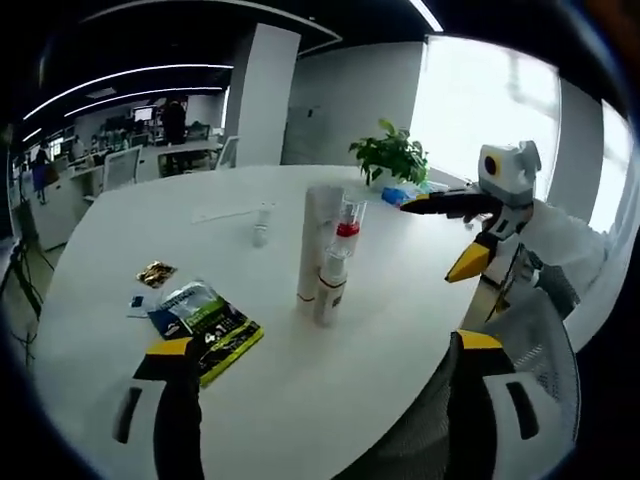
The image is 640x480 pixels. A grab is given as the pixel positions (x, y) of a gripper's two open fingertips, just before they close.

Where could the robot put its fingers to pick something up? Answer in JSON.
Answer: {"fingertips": [[250, 236], [271, 236]]}

